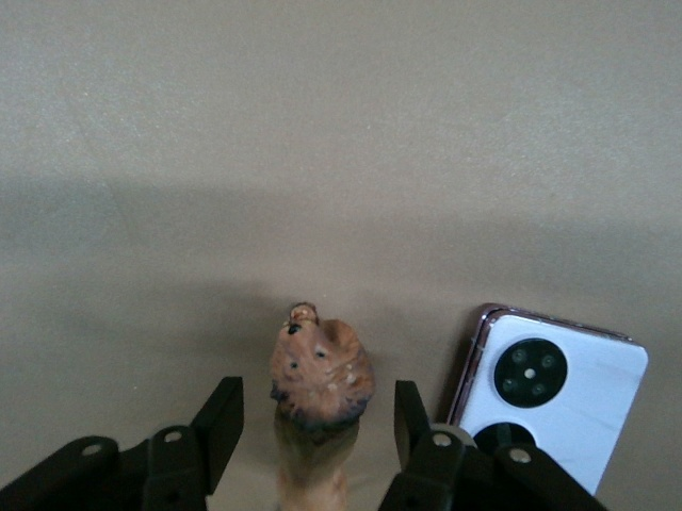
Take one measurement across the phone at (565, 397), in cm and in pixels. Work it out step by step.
True size ≈ 7.3 cm
Edge pixels: (467, 358), (624, 421)
Apparent size = √((624 - 467)² + (421 - 358)²) = 169 px
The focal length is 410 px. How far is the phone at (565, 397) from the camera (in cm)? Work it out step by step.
Depth = focal length × true size / apparent size = 410 × 7.3 / 169 = 17.7 cm
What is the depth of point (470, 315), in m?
0.18
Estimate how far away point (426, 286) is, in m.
0.18
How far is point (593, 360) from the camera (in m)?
0.17
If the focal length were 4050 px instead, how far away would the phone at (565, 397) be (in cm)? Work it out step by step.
Depth = focal length × true size / apparent size = 4050 × 7.3 / 169 = 174.9 cm
